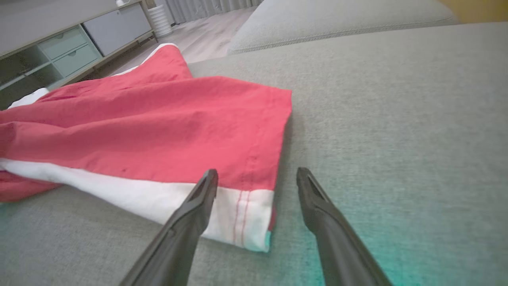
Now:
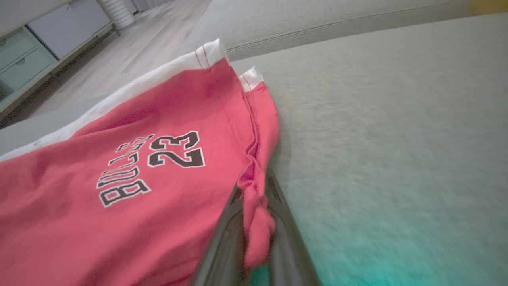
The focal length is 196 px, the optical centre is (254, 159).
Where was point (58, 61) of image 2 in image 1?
[102, 57]
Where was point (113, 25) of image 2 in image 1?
[153, 33]
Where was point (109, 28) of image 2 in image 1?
[149, 35]
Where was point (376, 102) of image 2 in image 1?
[365, 55]
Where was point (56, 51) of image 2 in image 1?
[102, 48]
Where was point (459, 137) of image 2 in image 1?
[406, 64]
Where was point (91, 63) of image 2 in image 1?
[131, 63]
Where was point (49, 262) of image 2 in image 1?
[189, 102]
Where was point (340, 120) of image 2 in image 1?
[344, 61]
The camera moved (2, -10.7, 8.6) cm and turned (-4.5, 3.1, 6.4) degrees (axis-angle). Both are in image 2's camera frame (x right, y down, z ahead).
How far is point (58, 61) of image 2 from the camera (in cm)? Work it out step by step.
Same point in image 1: (102, 57)
Lens distortion: too large to triangulate
Depth by eye ≈ 165.7 cm
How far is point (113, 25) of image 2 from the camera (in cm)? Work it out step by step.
Same point in image 1: (153, 33)
Lens distortion: small
With the camera's turn undone = (153, 33) rotated by (4.5, -3.1, -6.4) degrees = (117, 19)
Parallax in y = 19 − 25 = -6 px, too small to triangulate
Depth by eye ≈ 226.3 cm
